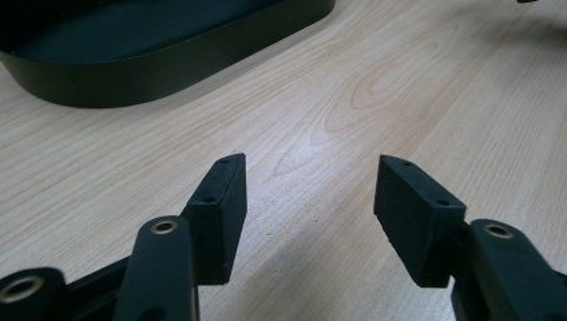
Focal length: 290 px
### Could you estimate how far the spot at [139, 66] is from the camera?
around 16.5 cm

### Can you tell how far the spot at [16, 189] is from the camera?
around 13.9 cm

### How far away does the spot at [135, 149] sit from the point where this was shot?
around 15.8 cm

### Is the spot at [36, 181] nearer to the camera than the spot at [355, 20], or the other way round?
the spot at [36, 181]

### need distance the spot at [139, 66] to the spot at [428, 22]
around 26.0 cm

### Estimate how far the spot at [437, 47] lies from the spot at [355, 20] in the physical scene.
around 7.7 cm

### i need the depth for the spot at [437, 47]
around 24.5 cm

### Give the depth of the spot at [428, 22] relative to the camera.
around 27.5 cm

